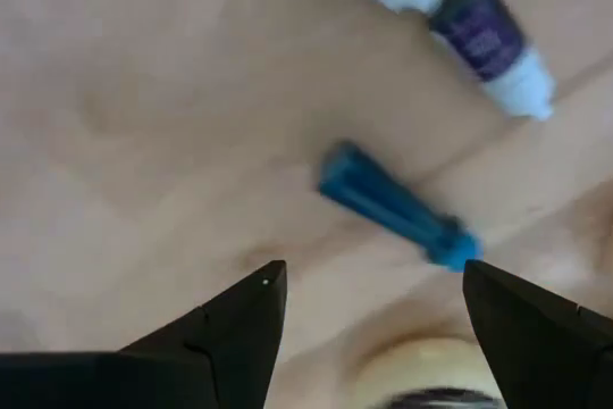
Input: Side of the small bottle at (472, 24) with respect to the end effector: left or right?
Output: right
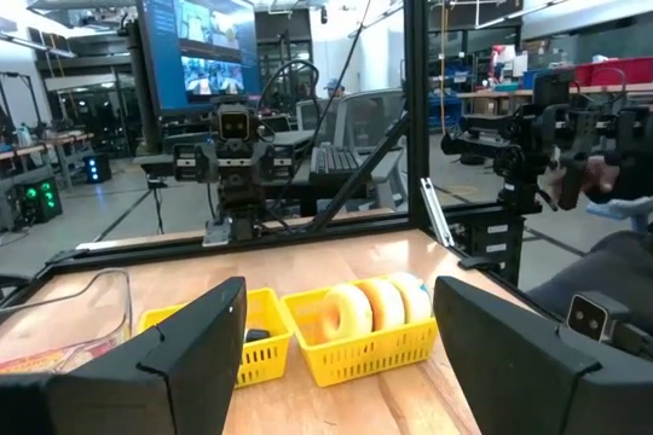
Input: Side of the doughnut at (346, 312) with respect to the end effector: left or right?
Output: right
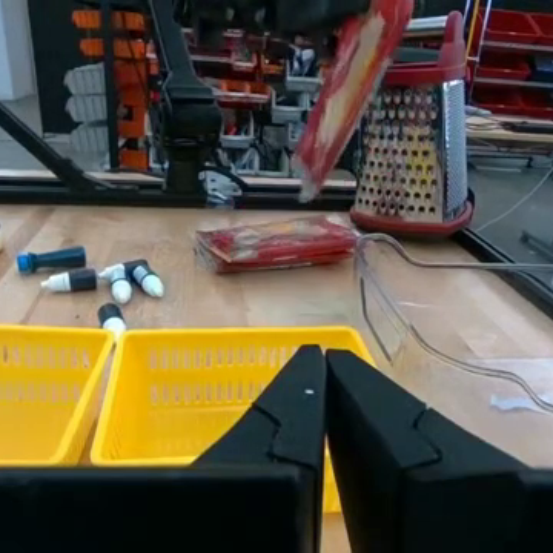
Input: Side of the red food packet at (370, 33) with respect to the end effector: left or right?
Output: right
